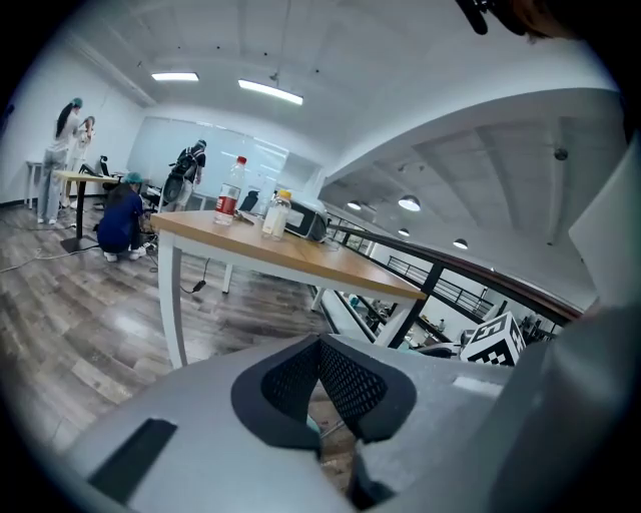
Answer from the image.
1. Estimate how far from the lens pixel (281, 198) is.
about 471 millimeters
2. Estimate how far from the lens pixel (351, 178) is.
about 5567 millimeters
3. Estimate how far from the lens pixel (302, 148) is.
about 3174 millimeters
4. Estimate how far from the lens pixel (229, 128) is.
about 2585 millimeters
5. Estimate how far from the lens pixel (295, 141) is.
about 3080 millimeters
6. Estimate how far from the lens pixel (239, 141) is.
about 2772 millimeters
